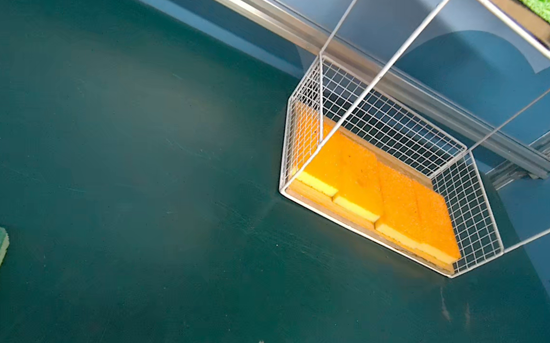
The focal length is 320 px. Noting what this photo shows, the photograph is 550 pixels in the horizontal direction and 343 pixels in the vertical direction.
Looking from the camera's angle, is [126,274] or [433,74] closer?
[126,274]

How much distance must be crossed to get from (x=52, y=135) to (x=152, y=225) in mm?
119

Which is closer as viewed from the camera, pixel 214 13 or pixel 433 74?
pixel 214 13

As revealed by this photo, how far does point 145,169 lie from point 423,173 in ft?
1.584

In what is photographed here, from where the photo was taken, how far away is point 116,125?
0.320 meters

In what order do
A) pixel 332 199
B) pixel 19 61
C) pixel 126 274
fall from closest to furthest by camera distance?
pixel 126 274 < pixel 19 61 < pixel 332 199

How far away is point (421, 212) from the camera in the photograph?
475 millimetres

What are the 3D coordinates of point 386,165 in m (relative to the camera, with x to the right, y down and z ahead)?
(0.157, -0.005, 0.494)

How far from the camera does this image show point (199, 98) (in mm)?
410

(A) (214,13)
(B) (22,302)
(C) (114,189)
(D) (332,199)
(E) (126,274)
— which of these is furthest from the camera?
(A) (214,13)

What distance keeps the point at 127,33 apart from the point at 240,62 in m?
0.161

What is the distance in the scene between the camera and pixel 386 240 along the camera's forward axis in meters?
0.433

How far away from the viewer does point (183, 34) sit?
1.537ft

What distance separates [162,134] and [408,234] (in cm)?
32.5

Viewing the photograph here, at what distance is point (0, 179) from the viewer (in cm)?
23.3

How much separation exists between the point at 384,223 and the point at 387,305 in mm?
95

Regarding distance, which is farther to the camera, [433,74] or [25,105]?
[433,74]

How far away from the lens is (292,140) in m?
0.425

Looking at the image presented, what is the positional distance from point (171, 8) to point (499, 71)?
548 mm

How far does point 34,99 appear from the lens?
28.8 centimetres

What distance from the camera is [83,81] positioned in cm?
33.0

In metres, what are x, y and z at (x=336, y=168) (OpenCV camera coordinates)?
(0.075, 0.000, 0.420)

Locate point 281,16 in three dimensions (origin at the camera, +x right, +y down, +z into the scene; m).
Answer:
(0.005, -0.197, 0.486)
